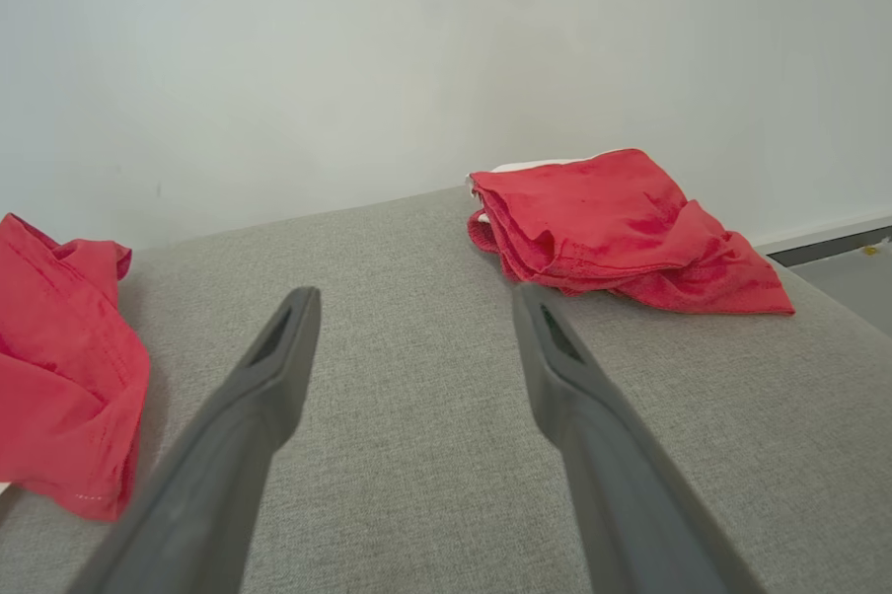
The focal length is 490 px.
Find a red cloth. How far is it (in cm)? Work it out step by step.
Position in the image: (597, 226)
Edges: (481, 203), (749, 245)
Span in pixels = √((749 − 481)² + (245 − 203)²) = 271 px
Physical span ≈ 16.7 cm
Depth = focal length × physical span ÷ span in pixels = 490 × 16.7 ÷ 271 = 30.2 cm
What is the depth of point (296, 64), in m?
0.550
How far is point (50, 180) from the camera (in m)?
0.555
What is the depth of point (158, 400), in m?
0.250
